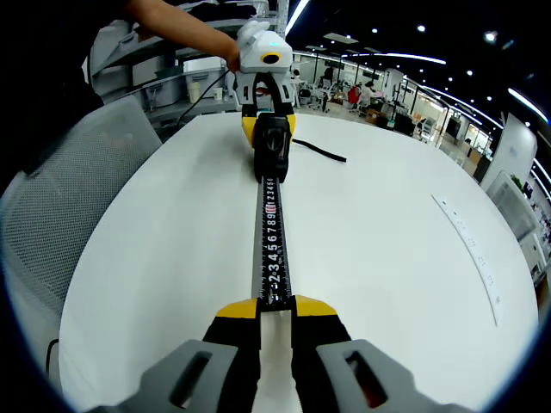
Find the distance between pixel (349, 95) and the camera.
Maybe 421.1 centimeters.
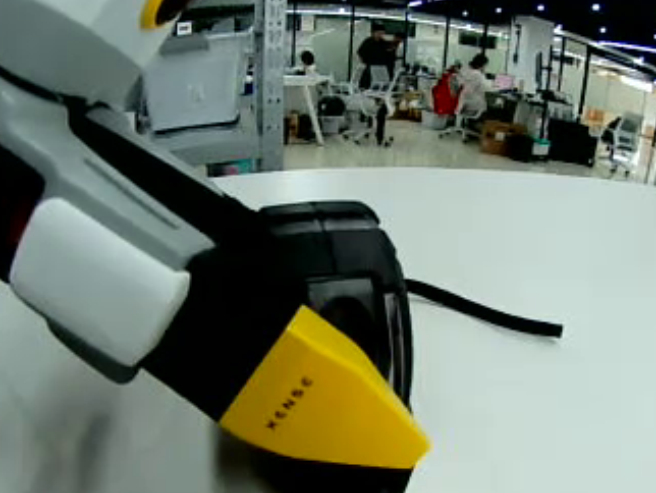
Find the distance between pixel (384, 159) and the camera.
Maybe 385.4 centimeters.
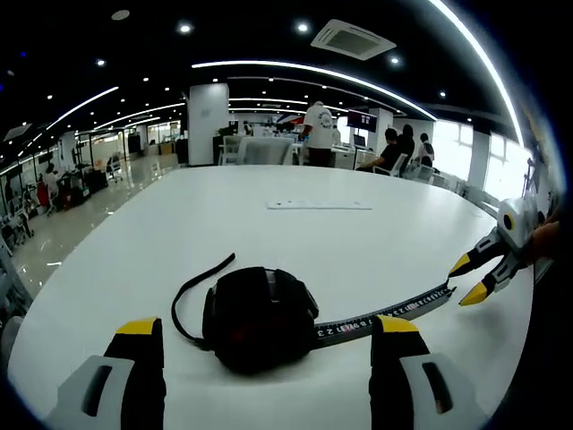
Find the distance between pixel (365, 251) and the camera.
Maybe 30.0 centimeters.
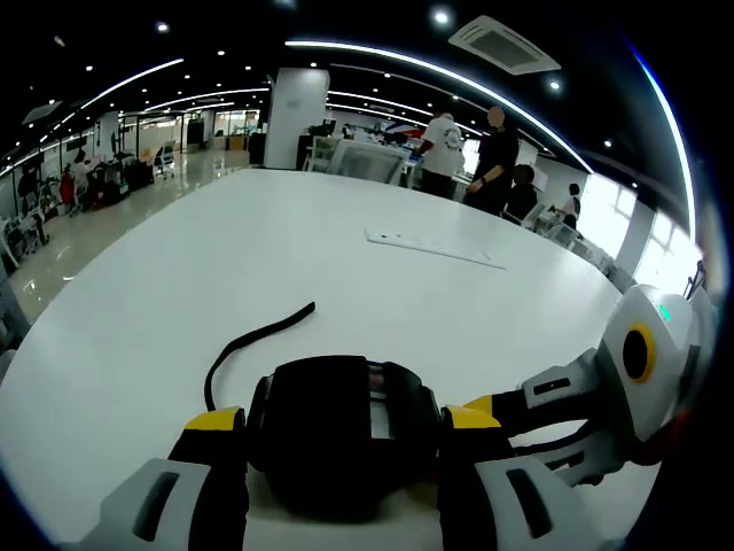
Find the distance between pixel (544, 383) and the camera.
Maybe 11.3 centimeters.
